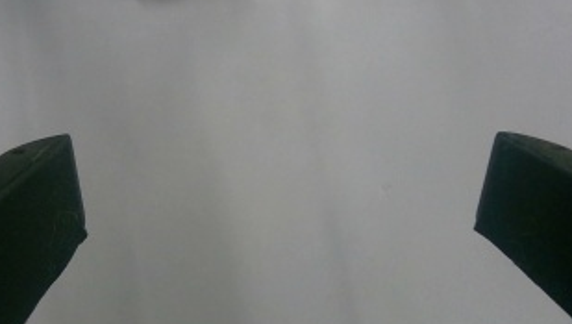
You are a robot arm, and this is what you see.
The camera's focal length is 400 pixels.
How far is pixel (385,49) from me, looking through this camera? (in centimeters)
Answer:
21.1cm
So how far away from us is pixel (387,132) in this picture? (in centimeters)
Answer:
20.7cm
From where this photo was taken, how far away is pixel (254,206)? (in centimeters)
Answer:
20.2cm
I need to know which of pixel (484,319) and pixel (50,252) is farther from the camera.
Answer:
pixel (484,319)
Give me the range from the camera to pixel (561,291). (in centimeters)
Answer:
7.7cm
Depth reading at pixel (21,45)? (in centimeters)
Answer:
20.6cm
